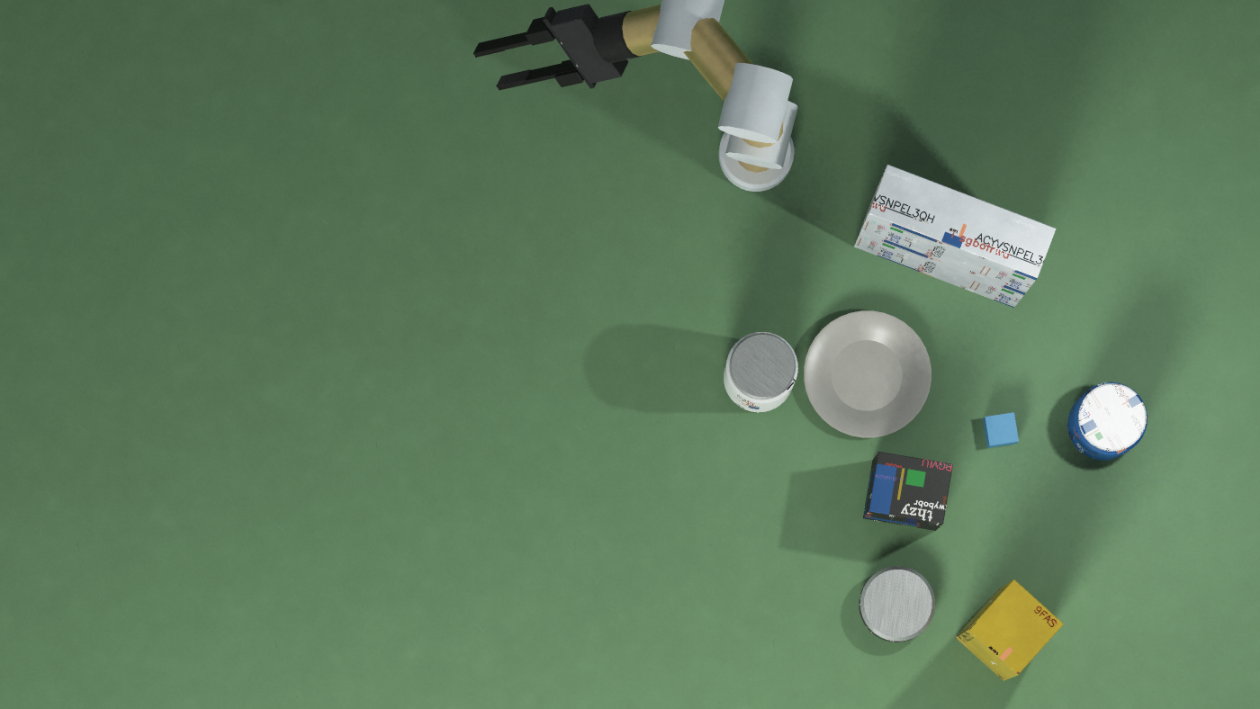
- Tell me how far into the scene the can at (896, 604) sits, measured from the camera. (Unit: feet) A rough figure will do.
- 18 feet.
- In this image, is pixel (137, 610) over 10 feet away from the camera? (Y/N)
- Y.
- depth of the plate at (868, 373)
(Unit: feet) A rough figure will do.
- 18 feet.
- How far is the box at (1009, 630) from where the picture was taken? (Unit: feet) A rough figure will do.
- 17 feet.
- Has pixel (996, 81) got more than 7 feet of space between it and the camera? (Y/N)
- Y.
